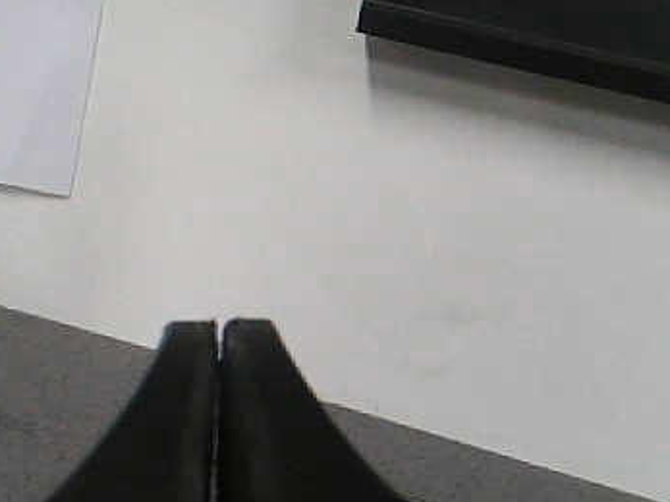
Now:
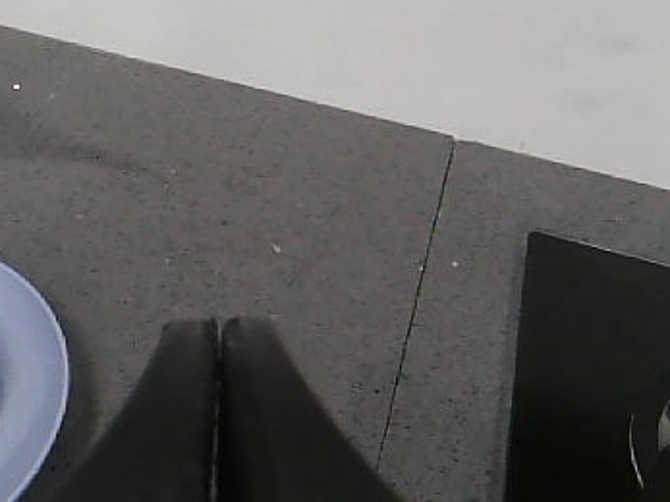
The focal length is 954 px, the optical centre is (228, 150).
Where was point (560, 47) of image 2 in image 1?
[408, 317]
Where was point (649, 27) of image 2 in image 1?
[483, 303]
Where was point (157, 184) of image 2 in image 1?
[26, 438]
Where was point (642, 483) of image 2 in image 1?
out of view
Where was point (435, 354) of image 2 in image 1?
out of view
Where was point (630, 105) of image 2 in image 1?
[471, 374]
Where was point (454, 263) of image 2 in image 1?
out of view
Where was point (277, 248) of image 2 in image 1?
out of view
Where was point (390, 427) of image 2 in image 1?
out of view
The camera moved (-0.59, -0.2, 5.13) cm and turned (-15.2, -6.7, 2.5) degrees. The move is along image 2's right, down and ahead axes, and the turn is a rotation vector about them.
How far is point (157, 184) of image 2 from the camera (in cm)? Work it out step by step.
In image 1: (26, 438)
Lens distortion: small
Corrected for the turn = (26, 438) rotated by (15.2, 6.7, -2.5) degrees = (153, 180)
Shift in x = 153 - 157 = -4 px, too small to triangulate
Depth ≈ 63.9 cm
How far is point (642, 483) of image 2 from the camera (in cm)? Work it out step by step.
In image 1: out of view, so can't triangulate
Depth ≈ 45.6 cm
